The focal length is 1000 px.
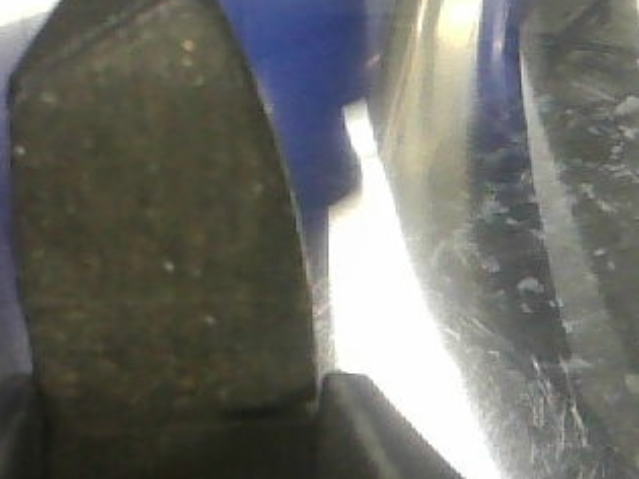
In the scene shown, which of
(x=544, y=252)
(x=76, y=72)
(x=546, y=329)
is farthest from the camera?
(x=544, y=252)

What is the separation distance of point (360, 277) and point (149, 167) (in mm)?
366

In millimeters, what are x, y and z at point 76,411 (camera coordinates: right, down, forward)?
(-27, 19, 110)

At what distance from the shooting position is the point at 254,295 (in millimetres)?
111

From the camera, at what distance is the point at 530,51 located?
2.141 ft

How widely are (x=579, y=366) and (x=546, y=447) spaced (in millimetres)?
51

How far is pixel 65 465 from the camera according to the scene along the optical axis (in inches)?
4.41

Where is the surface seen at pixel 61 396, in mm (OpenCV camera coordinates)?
(-28, 17, 110)

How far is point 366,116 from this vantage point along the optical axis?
568 millimetres

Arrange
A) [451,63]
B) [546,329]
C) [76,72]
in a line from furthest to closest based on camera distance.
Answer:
[451,63] → [546,329] → [76,72]

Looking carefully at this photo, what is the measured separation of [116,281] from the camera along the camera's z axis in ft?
0.351

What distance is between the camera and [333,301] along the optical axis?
451 mm

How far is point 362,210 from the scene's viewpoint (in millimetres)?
504

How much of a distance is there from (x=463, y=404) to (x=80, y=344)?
12.90 inches

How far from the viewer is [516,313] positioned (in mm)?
467

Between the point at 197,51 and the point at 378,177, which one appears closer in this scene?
the point at 197,51

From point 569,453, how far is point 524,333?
6.2 cm

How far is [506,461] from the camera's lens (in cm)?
40.4

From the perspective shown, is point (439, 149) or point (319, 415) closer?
point (319, 415)

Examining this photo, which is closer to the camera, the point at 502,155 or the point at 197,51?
the point at 197,51

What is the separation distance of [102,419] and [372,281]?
0.358 meters

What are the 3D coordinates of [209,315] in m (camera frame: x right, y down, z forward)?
(-0.012, 0.008, 0.110)

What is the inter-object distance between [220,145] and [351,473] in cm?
3.6
